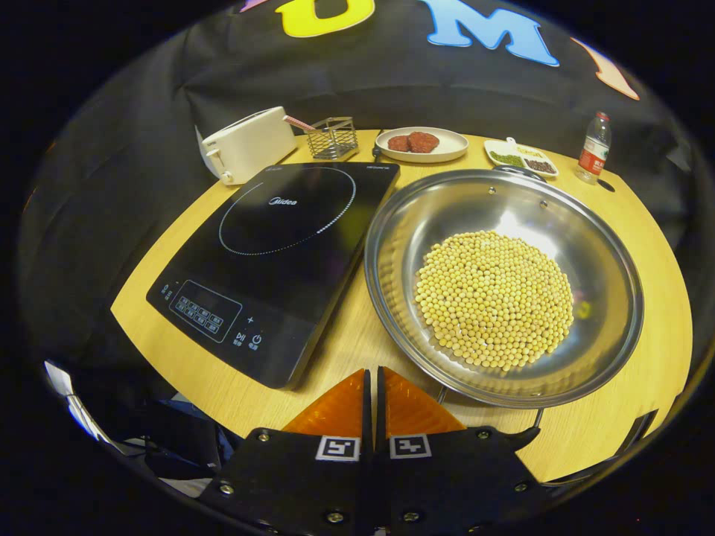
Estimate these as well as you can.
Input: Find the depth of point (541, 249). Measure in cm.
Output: 23.4
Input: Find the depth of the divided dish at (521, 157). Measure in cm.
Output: 38.9
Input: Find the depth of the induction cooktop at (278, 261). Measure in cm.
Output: 24.7
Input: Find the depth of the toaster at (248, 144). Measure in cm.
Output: 41.9
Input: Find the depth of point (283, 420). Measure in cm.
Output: 18.4
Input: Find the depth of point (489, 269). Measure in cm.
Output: 23.2
